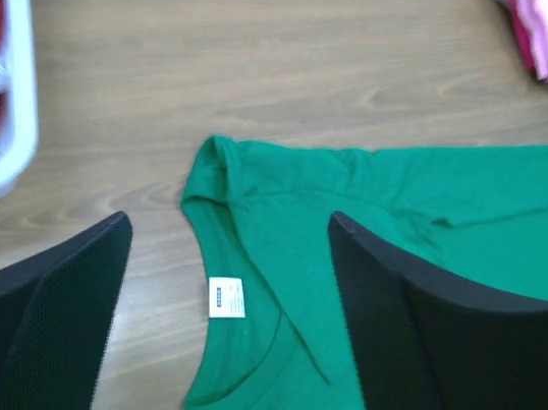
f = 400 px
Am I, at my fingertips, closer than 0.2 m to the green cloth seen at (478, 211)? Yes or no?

no

